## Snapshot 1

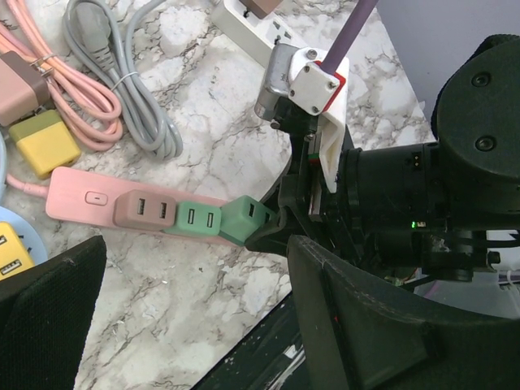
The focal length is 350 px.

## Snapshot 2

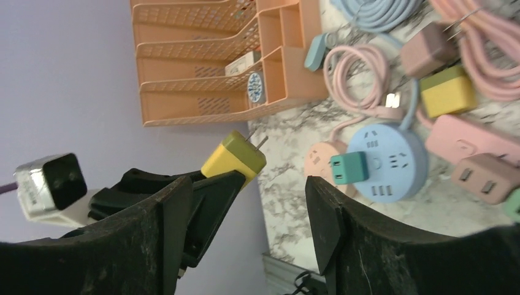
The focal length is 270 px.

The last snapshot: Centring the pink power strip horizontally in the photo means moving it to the left.
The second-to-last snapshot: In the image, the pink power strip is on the left.
